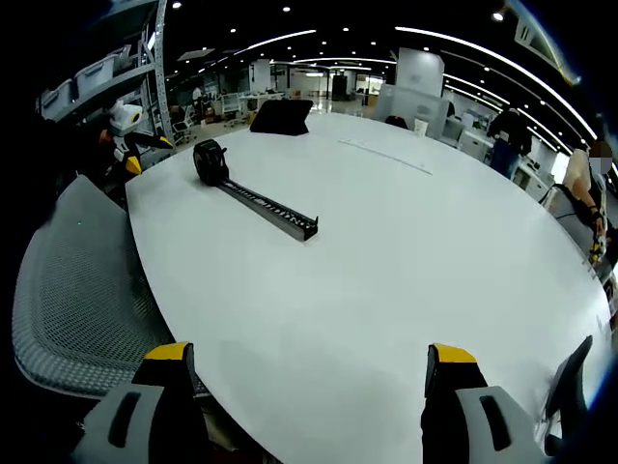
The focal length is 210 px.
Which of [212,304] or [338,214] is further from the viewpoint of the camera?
[338,214]

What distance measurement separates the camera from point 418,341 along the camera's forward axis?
0.159 meters

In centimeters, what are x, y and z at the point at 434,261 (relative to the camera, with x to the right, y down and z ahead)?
(15.6, 2.2, 22.7)

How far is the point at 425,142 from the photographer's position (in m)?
0.622

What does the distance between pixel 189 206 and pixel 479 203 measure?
23.20 inches

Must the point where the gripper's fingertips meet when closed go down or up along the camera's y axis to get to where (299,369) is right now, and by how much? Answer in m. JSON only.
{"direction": "down", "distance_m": 0.040}

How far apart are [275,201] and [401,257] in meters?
0.195

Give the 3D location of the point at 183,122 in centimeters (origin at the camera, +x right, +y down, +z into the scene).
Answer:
(-264.3, -253.7, 308.5)

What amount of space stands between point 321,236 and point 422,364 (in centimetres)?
18.5

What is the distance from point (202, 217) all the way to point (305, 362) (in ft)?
0.822

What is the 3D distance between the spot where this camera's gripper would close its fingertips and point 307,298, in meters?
0.068

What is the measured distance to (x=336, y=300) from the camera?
0.192 metres

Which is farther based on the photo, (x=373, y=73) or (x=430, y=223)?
(x=373, y=73)

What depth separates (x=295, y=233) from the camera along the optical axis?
25.1cm

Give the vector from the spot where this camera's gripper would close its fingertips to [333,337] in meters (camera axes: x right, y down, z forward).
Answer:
(0.016, 0.020, 0.040)

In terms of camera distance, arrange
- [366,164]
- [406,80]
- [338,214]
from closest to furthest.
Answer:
1. [338,214]
2. [366,164]
3. [406,80]

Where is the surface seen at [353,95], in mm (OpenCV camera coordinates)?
(1115, -3895, 4233)

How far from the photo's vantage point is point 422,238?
25.5 centimetres

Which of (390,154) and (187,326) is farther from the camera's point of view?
(390,154)

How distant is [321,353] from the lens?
0.155m

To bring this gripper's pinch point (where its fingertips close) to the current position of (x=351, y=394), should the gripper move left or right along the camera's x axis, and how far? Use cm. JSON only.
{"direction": "right", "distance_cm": 2.8}

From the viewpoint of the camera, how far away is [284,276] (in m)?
0.210

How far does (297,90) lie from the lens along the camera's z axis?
4168mm

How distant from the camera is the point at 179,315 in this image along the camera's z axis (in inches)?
6.65

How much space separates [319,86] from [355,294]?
18.837 ft

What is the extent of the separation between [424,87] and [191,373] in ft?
16.724

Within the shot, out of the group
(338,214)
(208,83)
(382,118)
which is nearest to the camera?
(338,214)
